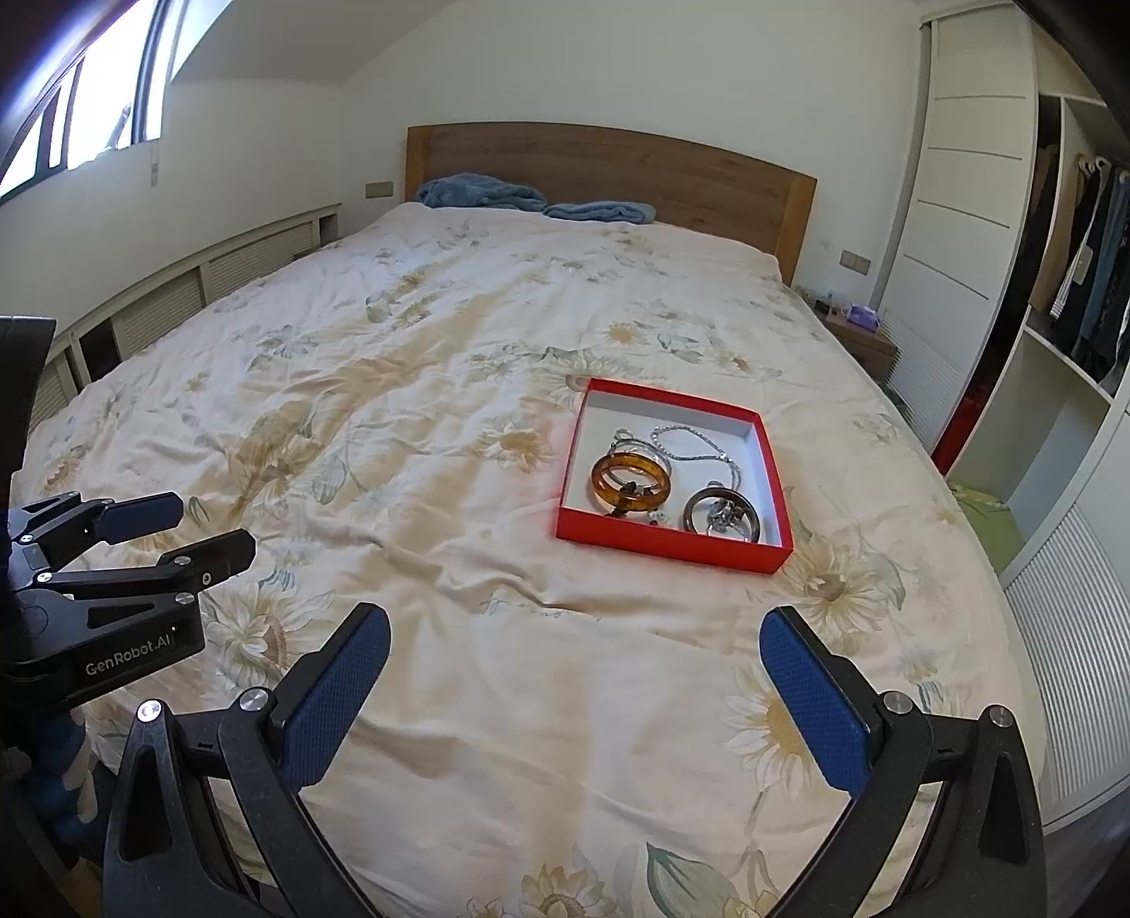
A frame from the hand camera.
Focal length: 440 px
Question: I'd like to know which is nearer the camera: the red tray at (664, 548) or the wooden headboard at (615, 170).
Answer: Pretty sure it's the red tray.

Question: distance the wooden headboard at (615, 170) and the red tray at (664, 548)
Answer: approx 1796 millimetres

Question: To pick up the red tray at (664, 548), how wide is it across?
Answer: Roughly 216 millimetres.

